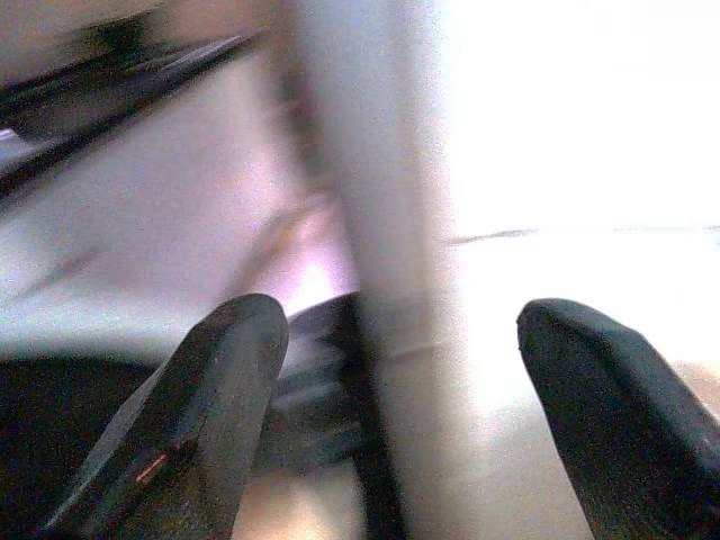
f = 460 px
I'd like the distance from the camera to pixel column 601, row 388.
approx. 7.1 cm
I'd like the distance from the camera to pixel column 209, row 360.
approx. 6.9 cm
I'd like the distance from the camera to pixel column 574, row 323.
approx. 8.1 cm
I'd like the distance from the camera to pixel column 583, row 476.
approx. 7.7 cm
I'd like the distance from the camera to pixel column 647, row 446.
approx. 6.1 cm
I'd like the distance from the camera to pixel column 545, row 309.
approx. 9.3 cm
Range to pixel column 549, row 325?
approx. 8.9 cm
